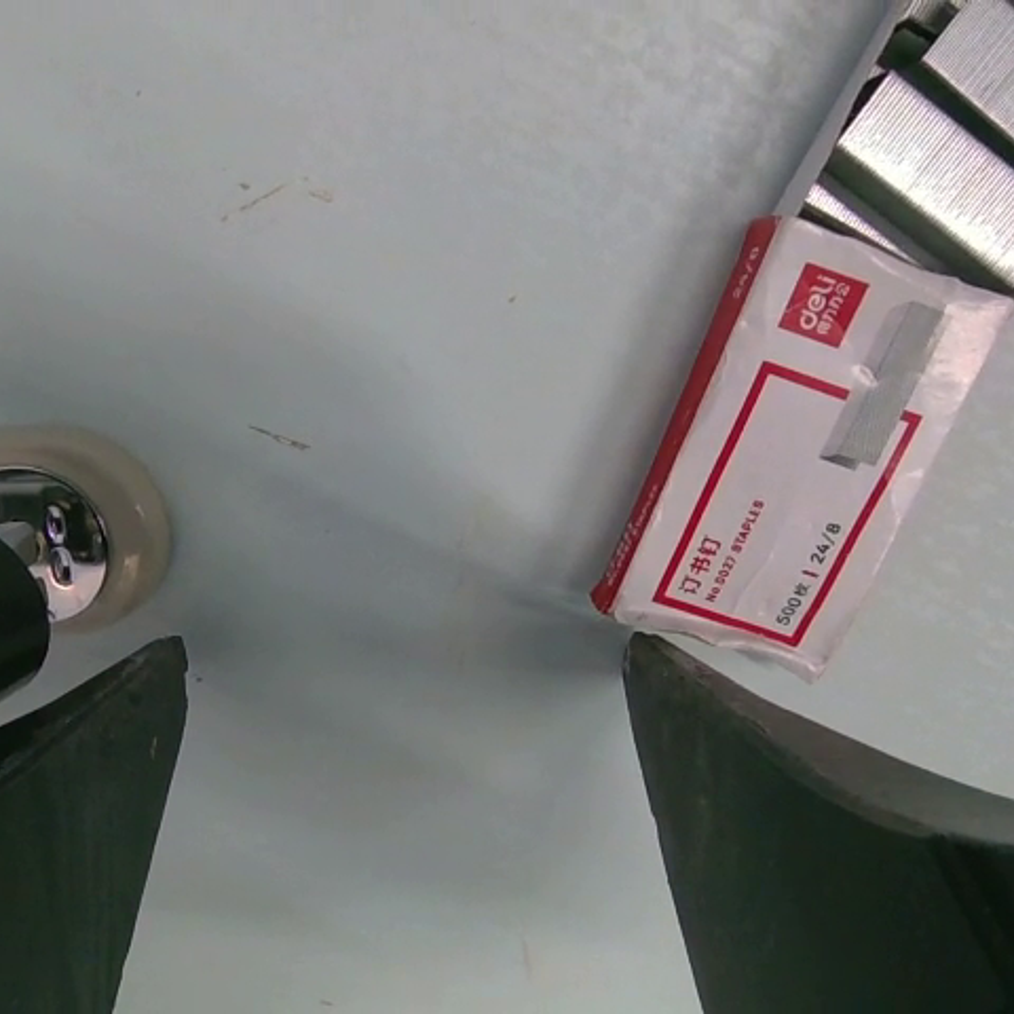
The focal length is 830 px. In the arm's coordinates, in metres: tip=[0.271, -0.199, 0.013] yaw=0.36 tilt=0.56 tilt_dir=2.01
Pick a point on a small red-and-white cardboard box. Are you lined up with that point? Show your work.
Small red-and-white cardboard box: pixel (839, 360)
Where the gripper would land: (403, 606)
Gap right in the picture: about 0.068 m
Gap up in the picture: about 0.046 m
Picture right, in the arm's axes = (cos(yaw), sin(yaw)) = (cos(0.36), sin(0.36)) = (0.936, 0.352)
Picture up, in the arm's axes = (-sin(yaw), cos(yaw)) = (-0.352, 0.936)
Move = gap right * picture right + gap up * picture up = 0.068 * (0.936, 0.352) + 0.046 * (-0.352, 0.936) = (0.047, 0.067) m
Target = tip + move = (0.271, -0.199) + (0.047, 0.067) = (0.318, -0.132) m
Length of the move = sqrt(0.047^2 + 0.067^2) = 0.082 m
Lined up (within 0.02 m)? 0.082 >= 0.02, so no
